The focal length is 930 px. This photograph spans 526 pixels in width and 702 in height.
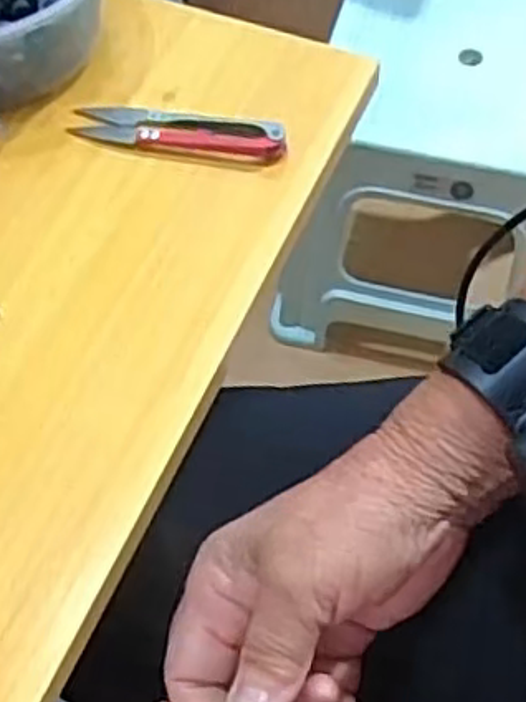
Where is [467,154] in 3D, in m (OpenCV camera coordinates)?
(0.170, -0.159, 0.785)

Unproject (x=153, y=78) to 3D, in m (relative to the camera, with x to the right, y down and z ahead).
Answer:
(-0.053, -0.131, 0.480)

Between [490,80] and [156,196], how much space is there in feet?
1.634

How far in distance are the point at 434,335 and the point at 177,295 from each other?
563 mm

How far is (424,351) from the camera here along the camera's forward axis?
98.6 centimetres

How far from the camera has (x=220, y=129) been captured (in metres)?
0.455

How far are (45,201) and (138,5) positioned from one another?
0.423 feet

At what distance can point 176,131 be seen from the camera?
455 millimetres

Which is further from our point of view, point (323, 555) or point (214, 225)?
point (214, 225)

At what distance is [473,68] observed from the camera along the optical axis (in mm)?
841

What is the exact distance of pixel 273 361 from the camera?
38.53 inches

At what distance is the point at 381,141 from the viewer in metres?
0.789

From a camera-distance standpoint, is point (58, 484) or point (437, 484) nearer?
point (437, 484)

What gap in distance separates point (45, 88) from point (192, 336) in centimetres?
16.1

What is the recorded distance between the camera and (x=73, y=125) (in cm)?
46.5

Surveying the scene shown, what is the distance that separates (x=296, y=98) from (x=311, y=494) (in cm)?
22.0

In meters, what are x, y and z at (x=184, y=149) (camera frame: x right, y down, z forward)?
(-0.035, -0.091, 0.449)

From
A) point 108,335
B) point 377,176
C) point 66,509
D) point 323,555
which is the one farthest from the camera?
point 377,176

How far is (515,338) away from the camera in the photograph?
307 mm

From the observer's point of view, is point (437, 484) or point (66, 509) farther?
point (66, 509)

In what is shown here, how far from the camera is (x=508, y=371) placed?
304 mm

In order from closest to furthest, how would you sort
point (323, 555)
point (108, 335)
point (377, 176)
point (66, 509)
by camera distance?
point (323, 555)
point (66, 509)
point (108, 335)
point (377, 176)

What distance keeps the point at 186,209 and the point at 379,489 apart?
0.180 meters
